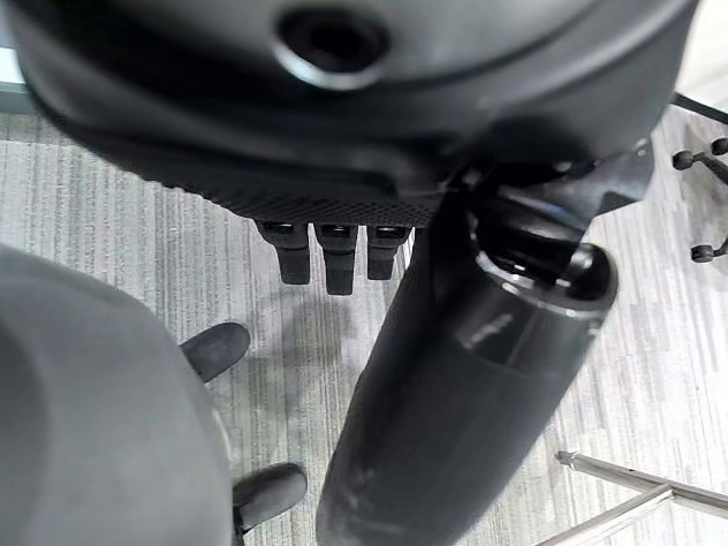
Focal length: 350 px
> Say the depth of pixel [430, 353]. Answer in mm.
Around 64 millimetres.
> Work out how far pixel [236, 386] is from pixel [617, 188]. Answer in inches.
Around 24.0 inches.
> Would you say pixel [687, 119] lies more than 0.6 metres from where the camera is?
Yes.
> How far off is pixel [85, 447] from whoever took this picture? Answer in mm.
Around 133 millimetres.
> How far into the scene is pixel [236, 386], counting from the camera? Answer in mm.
Around 575 millimetres.
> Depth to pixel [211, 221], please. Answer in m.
Around 0.611 metres.
